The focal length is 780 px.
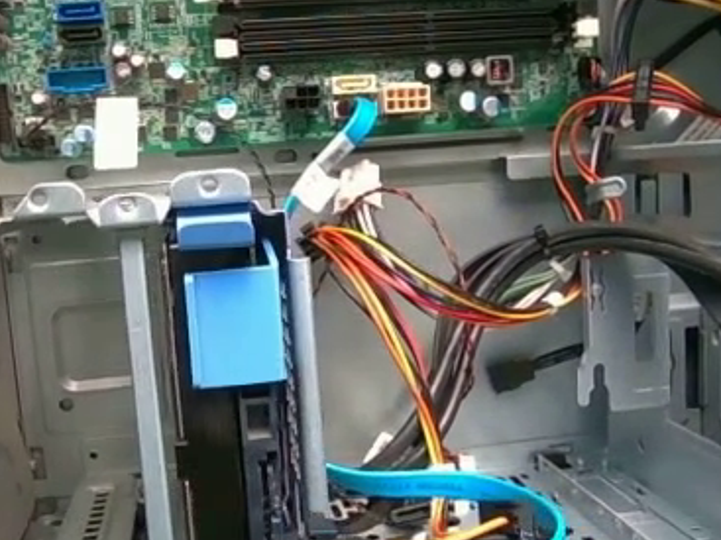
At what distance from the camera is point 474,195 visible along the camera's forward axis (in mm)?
337

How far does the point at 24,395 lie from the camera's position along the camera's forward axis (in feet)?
1.009

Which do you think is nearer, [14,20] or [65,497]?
[14,20]

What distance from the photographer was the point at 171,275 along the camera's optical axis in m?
0.169

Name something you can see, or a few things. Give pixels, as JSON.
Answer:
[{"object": "thin blue cable", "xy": [476, 495]}]

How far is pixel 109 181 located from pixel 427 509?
0.172m

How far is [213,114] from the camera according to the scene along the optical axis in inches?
11.63

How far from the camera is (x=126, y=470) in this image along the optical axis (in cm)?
31.9

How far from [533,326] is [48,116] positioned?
22.1 cm

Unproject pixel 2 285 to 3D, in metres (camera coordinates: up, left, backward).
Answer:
(-0.006, 0.143, -0.298)

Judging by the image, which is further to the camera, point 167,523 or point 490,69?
point 490,69

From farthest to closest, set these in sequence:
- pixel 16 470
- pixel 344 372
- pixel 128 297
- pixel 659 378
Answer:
pixel 344 372 → pixel 659 378 → pixel 16 470 → pixel 128 297

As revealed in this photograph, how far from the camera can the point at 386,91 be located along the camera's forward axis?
30.1 cm

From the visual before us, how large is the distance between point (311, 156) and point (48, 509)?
0.593 ft

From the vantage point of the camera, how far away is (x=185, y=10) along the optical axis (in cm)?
29.1

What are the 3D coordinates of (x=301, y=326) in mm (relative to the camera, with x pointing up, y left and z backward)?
(-13, 14, -183)

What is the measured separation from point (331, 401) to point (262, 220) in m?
0.175

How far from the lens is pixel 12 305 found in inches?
11.93
